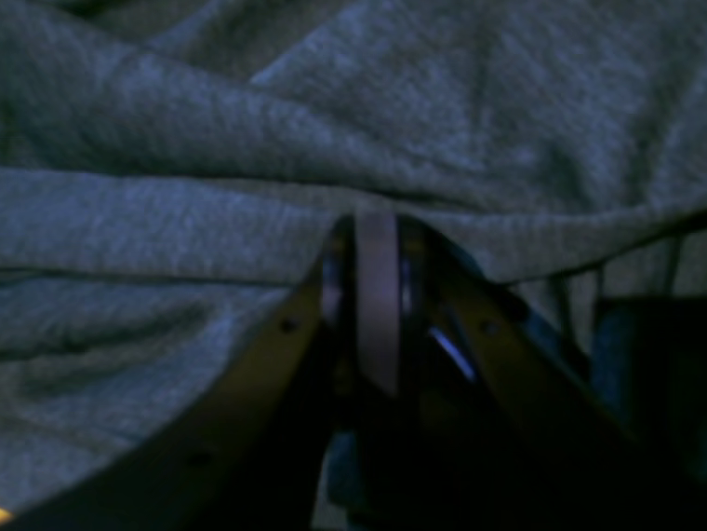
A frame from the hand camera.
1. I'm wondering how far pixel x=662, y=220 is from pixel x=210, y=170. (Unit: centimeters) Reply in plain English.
approx 10.3 cm
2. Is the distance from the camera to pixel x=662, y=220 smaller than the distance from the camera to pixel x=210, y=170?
yep
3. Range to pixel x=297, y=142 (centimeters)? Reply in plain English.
I'd estimate 11.7 cm.
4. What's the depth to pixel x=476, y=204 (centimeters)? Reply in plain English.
The camera is 10.5 cm from pixel x=476, y=204.
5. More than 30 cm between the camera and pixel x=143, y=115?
nope
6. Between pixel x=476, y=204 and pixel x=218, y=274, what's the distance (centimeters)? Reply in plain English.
They're about 6.3 cm apart.
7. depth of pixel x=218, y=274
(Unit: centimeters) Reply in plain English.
Around 12.4 cm.
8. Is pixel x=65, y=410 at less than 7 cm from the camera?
nope
